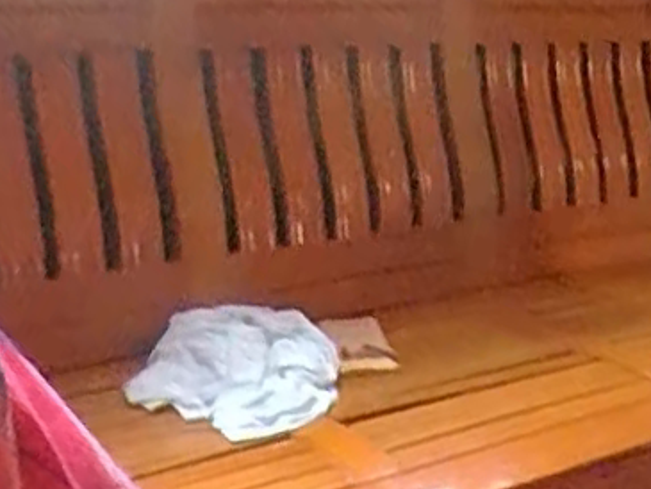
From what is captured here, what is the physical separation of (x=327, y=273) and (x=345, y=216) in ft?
0.33

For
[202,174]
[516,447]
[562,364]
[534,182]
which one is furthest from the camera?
[534,182]

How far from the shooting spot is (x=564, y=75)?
4.782 feet

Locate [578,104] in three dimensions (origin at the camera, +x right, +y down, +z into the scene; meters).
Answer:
(0.375, -0.207, 1.483)

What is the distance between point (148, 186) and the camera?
1322 mm

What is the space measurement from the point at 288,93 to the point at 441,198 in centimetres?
29.8

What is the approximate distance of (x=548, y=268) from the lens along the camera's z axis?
1.48 metres

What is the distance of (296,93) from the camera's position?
1.38 m

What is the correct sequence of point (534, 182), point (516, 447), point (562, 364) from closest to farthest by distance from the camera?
point (516, 447) < point (562, 364) < point (534, 182)

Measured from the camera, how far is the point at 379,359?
125.9 centimetres

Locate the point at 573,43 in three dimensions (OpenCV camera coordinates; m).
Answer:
(0.346, -0.280, 1.398)

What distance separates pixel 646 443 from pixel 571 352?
194mm

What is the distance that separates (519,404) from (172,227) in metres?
0.52

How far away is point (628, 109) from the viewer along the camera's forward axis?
1.45 m

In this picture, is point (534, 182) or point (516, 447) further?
point (534, 182)

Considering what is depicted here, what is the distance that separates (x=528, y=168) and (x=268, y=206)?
41.6 cm

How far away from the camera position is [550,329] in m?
1.34

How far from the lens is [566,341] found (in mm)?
1303

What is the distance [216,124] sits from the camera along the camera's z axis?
137.8 cm

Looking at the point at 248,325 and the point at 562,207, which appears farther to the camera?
the point at 562,207

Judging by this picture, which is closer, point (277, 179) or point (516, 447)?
point (516, 447)

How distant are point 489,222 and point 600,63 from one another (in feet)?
0.95

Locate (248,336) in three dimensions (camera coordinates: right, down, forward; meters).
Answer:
(-0.091, 0.109, 1.217)
